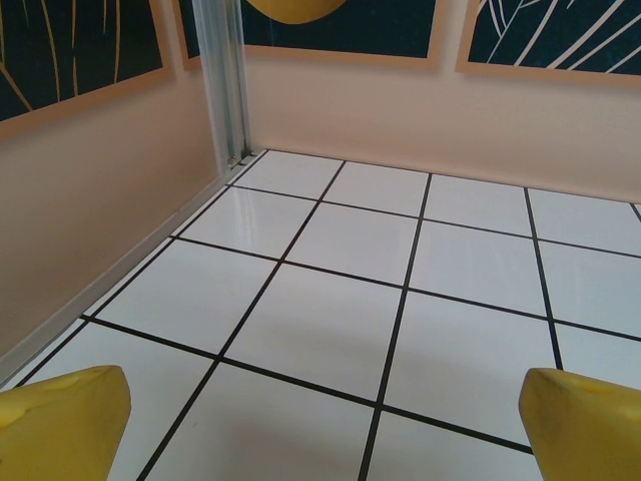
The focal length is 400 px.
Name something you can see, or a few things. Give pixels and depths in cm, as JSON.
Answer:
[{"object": "peach wall", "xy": [421, 110], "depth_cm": 45.6}]

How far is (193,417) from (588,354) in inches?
9.49

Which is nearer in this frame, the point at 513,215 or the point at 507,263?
the point at 507,263

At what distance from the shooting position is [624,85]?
1.246 feet

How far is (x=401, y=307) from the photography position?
0.918 ft

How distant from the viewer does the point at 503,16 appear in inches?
15.00

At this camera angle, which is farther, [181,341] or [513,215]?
[513,215]

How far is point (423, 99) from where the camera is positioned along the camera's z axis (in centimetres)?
44.8

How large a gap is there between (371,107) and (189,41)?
21.8 centimetres

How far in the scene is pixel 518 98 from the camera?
416mm

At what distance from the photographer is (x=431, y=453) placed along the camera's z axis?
197 millimetres

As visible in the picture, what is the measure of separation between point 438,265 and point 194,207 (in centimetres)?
24.6

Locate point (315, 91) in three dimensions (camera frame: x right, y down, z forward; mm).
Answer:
(-3, -184, 483)

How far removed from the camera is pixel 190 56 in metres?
0.442

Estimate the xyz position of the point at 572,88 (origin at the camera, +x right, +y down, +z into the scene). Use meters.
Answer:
(0.256, -0.155, 0.395)

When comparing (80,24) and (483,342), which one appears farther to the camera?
(80,24)

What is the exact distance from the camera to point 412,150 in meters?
0.485
